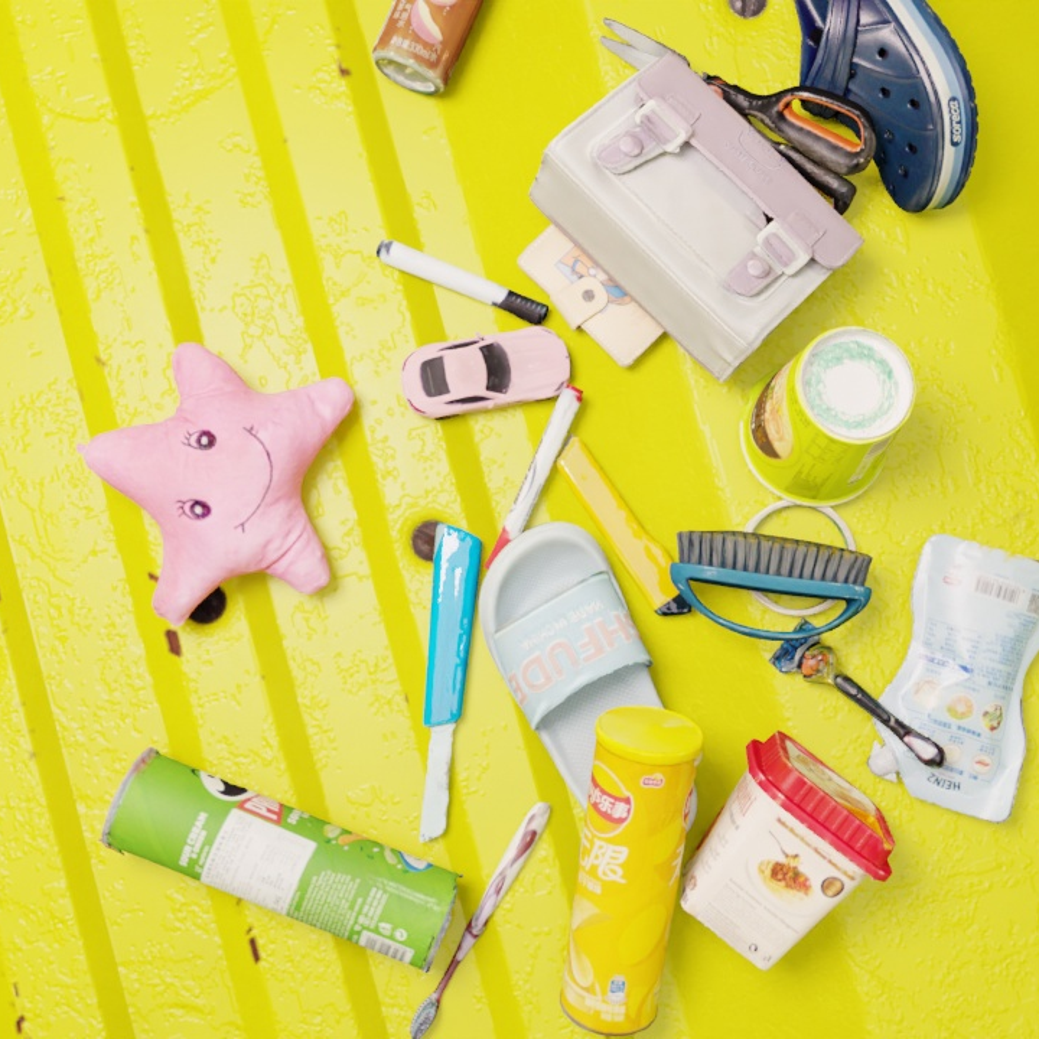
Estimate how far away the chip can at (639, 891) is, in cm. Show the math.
Edges: (652, 707), (608, 1035)
Physical span across the view ≈ 22.1 cm
Apparent span = √((652 - 608)² + (1035 - 707)²) = 331 px
Focal length ≈ 1320 px
Distance from the camera = focal length · physical span / apparent span = 1320 · 22.1 / 331 = 88.1 cm
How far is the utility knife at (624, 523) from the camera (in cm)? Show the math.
Edges: (565, 446), (683, 613)
Physical span across the view ≈ 14.8 cm
Apparent span = √((683 - 565)² + (613 - 446)²) = 204 px
Distance from the camera = focal length · physical span / apparent span = 1320 · 14.8 / 204 = 95.8 cm
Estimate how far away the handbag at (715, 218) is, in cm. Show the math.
Edges: (586, 110), (790, 313)
Physical span across the view ≈ 20.2 cm
Apparent span = √((790 - 586)² + (313 - 110)²) = 288 px
Distance from the camera = focal length · physical span / apparent span = 1320 · 20.2 / 288 = 92.6 cm
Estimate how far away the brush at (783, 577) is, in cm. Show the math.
Edges: (670, 573), (868, 601)
Physical span across the view ≈ 14.0 cm
Apparent span = √((868 - 670)² + (601 - 573)²) = 200 px
Distance from the camera = focal length · physical span / apparent span = 1320 · 14.0 / 200 = 92.4 cm
